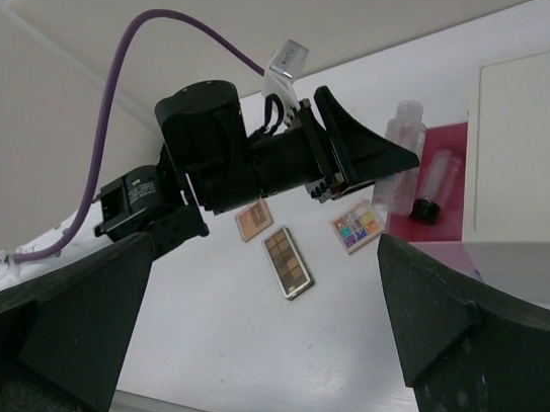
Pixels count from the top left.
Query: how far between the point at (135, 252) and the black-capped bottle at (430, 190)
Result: Approximately 0.396 m.
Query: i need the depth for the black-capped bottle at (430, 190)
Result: Approximately 0.457 m.
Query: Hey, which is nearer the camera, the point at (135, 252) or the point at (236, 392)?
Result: The point at (135, 252).
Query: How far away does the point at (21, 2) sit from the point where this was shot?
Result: Approximately 0.862 m.
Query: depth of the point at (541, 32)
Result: Approximately 0.607 m.
